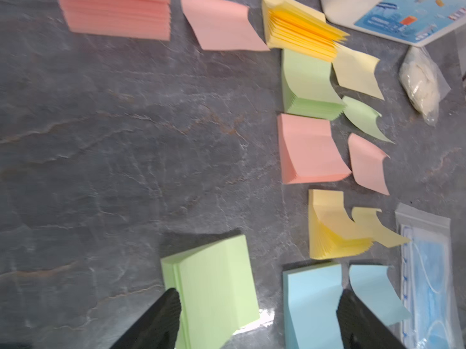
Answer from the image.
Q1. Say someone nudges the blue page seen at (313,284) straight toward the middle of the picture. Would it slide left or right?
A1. Left

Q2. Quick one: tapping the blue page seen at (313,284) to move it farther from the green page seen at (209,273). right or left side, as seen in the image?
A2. Left

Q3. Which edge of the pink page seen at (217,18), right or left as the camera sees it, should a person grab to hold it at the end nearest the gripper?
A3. Right

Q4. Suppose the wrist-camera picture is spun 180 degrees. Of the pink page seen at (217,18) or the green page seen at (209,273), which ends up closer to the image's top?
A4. The green page

